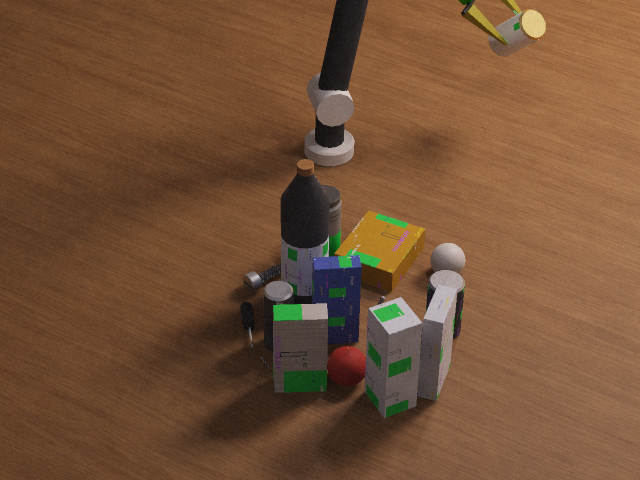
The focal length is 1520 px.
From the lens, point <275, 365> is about two hundred sixty-two centimetres away.
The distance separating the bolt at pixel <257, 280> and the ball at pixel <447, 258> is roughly thirty-six centimetres.
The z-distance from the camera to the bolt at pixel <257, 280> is two hundred eighty-five centimetres.
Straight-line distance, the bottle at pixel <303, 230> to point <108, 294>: forty-two centimetres.
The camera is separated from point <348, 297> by two hundred sixty-nine centimetres.
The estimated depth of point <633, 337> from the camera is two hundred seventy-nine centimetres.
